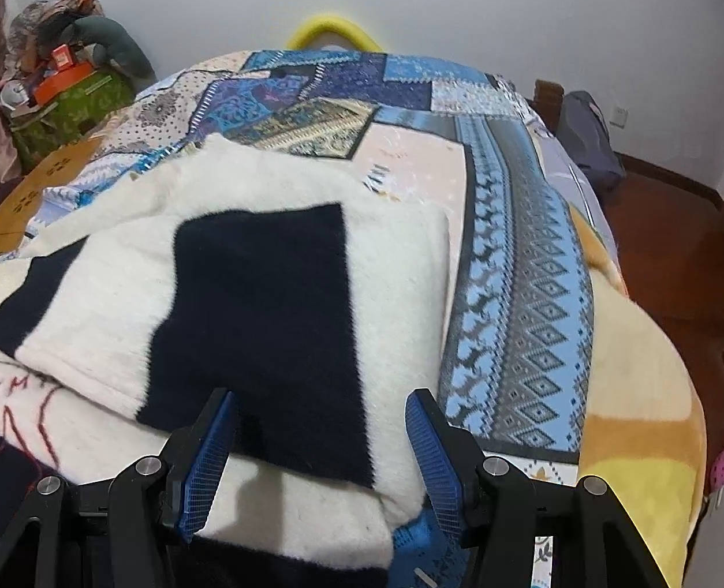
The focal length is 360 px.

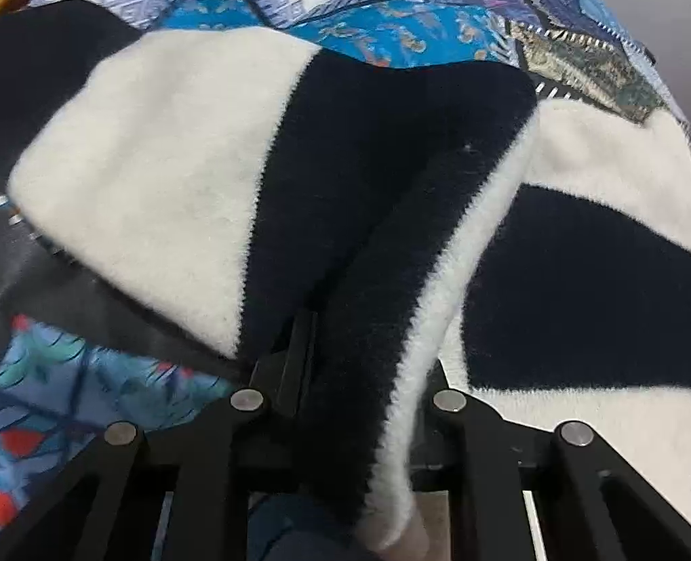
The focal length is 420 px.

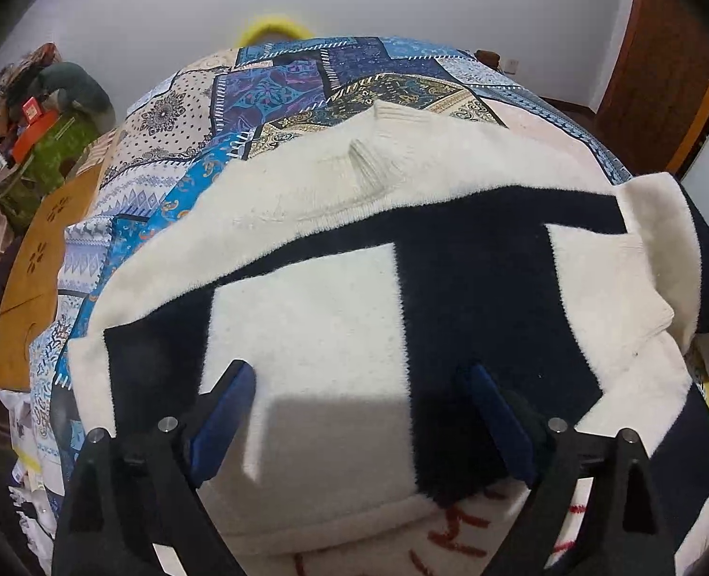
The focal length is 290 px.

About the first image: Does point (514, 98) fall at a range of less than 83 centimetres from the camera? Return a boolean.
true
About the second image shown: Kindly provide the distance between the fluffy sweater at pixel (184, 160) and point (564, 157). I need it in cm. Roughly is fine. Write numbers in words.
seventeen centimetres
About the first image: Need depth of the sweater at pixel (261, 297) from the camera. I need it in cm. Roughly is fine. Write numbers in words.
seventeen centimetres
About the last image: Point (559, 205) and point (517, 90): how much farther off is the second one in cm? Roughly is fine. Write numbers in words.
eighteen centimetres
